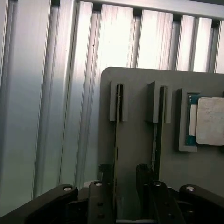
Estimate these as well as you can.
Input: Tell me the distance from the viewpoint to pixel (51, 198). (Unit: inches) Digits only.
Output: 3.5
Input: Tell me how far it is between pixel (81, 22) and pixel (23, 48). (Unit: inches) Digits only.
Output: 2.4
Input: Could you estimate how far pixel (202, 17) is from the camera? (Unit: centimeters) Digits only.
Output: 18.3
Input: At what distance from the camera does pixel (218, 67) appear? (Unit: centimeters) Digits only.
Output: 18.3
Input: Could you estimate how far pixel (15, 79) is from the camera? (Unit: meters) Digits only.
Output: 0.175
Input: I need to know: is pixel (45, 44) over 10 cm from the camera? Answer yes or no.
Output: Yes
